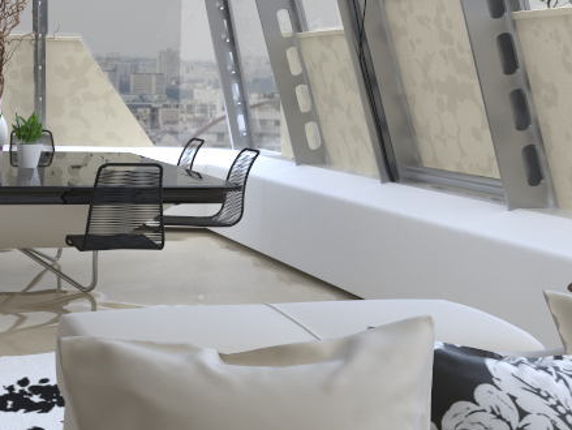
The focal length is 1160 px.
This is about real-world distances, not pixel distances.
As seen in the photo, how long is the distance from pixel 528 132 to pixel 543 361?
13.5ft

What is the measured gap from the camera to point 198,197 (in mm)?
6508

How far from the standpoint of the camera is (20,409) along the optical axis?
4.66m

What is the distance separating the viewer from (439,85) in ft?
22.3

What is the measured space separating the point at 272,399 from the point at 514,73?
447 centimetres

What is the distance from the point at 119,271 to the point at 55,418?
11.8ft

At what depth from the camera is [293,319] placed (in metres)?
2.41

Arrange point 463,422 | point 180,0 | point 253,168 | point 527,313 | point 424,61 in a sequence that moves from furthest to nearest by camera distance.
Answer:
point 180,0 > point 253,168 > point 424,61 > point 527,313 > point 463,422

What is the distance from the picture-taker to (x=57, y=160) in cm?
806

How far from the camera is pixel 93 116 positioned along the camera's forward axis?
34.5 feet

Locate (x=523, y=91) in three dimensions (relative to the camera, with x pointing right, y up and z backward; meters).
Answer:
(1.22, 0.64, -5.96)

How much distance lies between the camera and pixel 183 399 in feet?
5.66

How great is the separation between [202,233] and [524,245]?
5.21 metres

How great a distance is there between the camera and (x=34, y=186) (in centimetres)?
612

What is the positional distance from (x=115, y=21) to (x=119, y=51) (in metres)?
0.28

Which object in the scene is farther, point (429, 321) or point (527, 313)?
point (527, 313)

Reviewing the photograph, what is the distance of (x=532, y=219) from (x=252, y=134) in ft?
17.1

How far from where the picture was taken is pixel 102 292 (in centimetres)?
730

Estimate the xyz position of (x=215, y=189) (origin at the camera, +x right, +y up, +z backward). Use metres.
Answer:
(-0.39, 0.14, -6.46)

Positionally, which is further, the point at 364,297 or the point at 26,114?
the point at 26,114

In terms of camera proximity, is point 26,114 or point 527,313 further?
point 26,114

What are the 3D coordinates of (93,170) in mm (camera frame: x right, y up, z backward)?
(-1230, 286, -7333)

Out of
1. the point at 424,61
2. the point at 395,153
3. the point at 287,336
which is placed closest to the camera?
the point at 287,336
